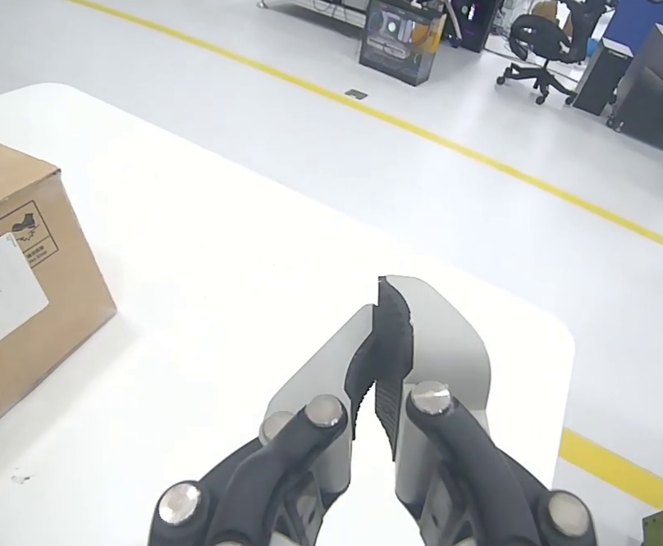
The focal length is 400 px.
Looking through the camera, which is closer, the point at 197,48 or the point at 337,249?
the point at 337,249

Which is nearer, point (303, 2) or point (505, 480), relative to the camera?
point (505, 480)

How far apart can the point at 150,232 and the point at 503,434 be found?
0.478 meters

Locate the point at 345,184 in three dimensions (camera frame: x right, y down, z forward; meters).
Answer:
(0.058, -0.384, 1.779)

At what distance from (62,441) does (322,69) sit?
2.776 metres

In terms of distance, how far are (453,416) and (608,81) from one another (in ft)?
12.648

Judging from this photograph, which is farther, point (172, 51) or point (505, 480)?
point (172, 51)

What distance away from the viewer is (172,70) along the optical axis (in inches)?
93.30

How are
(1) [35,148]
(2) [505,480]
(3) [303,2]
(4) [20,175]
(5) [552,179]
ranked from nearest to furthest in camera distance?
1. (2) [505,480]
2. (4) [20,175]
3. (1) [35,148]
4. (5) [552,179]
5. (3) [303,2]

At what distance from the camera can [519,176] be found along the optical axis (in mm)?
2090

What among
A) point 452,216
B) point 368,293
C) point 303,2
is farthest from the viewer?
point 303,2

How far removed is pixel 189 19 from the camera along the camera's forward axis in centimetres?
300.9

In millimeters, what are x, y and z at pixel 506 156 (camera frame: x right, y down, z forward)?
(1006, -685, 2227)

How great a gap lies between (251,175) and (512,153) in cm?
209.8

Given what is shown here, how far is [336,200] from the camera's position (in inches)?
66.64

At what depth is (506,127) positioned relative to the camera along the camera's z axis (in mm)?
2523

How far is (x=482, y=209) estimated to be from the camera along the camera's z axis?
180.8cm

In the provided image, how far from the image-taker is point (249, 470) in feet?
0.241

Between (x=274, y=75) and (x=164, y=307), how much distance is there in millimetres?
2393

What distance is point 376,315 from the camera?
11.9 centimetres

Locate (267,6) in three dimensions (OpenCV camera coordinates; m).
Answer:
(-0.535, -2.223, 3.496)

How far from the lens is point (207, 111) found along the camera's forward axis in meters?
2.073

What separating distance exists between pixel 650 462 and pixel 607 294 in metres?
0.737
